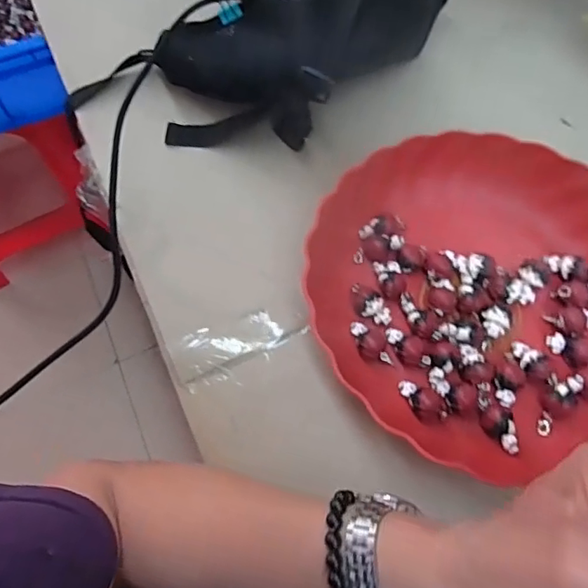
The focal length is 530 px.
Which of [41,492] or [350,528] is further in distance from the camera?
[41,492]

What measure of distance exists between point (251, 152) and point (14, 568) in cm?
33.9

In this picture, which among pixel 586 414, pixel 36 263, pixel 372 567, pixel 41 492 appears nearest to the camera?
pixel 372 567

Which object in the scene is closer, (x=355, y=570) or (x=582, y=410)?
(x=355, y=570)

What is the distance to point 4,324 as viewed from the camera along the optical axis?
1.18 metres

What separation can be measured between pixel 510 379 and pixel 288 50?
0.29 m

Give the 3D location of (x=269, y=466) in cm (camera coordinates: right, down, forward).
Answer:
(-1.8, 11.3, 36.7)

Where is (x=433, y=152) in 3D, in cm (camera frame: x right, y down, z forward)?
(10.8, -11.2, 41.0)

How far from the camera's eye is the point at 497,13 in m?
0.56

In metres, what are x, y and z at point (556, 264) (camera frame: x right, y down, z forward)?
(0.194, -0.025, 0.410)

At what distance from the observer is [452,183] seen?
41.9 cm

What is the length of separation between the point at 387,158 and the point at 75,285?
98.2 centimetres

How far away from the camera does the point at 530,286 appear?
0.40 meters

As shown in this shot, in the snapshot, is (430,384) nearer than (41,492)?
No

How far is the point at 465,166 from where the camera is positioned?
16.36 inches

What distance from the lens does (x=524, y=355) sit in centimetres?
38.0

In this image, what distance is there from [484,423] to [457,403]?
0.072ft

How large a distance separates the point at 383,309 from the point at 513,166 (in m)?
0.15

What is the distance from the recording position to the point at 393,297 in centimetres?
39.2

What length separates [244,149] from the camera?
45.2 centimetres

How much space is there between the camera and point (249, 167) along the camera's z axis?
0.45 m

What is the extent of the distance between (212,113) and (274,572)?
1.185ft

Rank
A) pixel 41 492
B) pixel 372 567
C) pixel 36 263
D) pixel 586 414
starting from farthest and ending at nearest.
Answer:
pixel 36 263 > pixel 586 414 > pixel 41 492 > pixel 372 567
